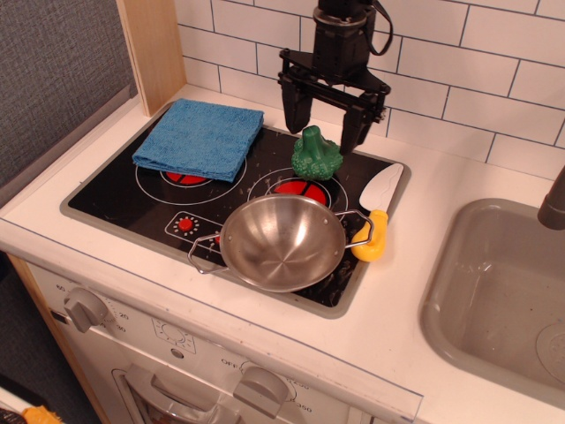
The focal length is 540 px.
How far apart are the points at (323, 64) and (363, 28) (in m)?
0.040
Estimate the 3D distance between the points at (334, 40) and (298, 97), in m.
0.069
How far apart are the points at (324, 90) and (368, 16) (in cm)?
6.7
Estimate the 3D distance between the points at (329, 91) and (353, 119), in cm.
3.5
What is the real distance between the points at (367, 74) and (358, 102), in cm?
2.6
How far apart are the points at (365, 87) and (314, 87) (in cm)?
5.1
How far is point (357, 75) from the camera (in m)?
0.428
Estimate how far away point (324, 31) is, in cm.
40.7
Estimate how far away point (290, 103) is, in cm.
46.1
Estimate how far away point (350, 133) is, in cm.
43.8
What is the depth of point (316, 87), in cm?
44.7
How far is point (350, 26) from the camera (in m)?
0.392
